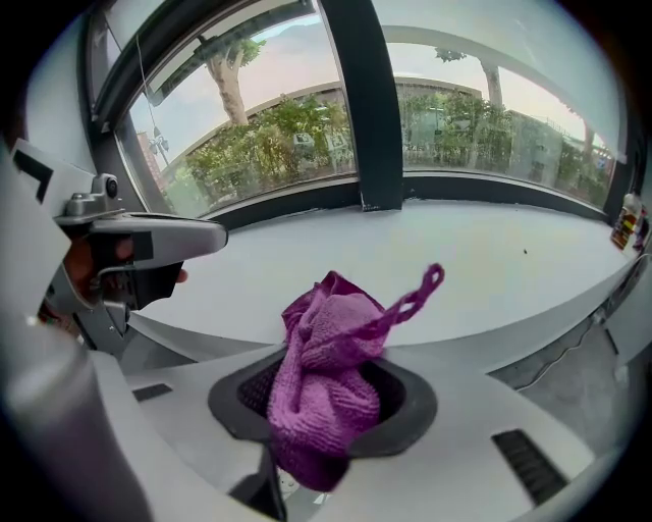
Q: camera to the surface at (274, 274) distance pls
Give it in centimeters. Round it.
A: I'd estimate 20 centimeters.
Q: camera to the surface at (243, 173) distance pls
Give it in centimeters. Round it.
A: I'd estimate 38 centimeters.
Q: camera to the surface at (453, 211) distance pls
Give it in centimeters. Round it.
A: I'd estimate 23 centimeters.
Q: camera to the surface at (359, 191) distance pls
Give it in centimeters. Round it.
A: I'd estimate 27 centimeters.
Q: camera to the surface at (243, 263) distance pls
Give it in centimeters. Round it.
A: I'd estimate 24 centimeters.
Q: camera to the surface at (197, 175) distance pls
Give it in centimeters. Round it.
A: I'd estimate 38 centimeters.
